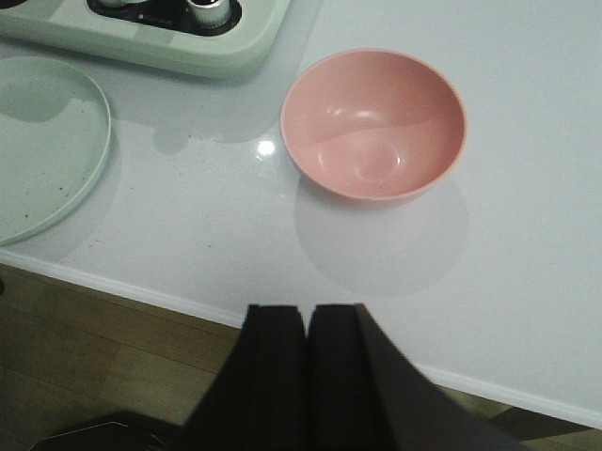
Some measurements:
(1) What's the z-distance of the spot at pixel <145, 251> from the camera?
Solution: 0.36m
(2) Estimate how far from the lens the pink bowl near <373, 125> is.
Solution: 0.39m
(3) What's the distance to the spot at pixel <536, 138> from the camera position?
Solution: 0.39m
